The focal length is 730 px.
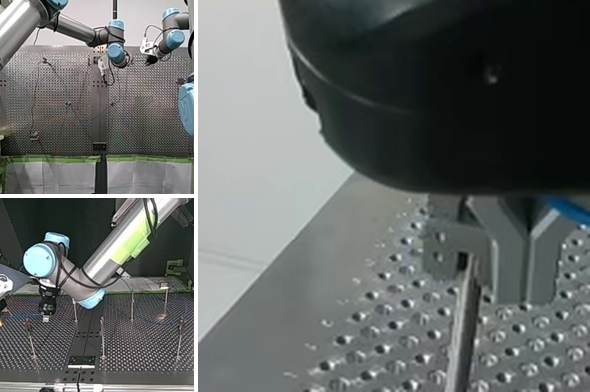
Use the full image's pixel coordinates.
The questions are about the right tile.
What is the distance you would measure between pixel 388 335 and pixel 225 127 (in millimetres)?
1189

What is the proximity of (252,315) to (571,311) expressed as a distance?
0.167m

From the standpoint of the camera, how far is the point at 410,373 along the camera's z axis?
1.114ft

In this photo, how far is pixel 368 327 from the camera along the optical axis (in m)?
0.369

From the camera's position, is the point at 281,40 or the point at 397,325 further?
the point at 281,40

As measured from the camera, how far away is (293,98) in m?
1.409

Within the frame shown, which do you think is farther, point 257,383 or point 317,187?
point 317,187

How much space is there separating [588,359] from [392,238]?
0.146 metres

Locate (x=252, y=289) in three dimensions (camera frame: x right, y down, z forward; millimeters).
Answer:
(-74, 49, 394)

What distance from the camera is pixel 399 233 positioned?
1.483 ft

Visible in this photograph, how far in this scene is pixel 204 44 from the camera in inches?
55.86

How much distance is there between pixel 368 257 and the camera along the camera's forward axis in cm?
42.7

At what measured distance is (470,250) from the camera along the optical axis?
0.700 feet

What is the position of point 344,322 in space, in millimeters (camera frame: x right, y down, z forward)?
(-25, 64, 373)

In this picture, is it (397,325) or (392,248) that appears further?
(392,248)

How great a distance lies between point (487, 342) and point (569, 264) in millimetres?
94

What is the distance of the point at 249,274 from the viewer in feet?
5.395
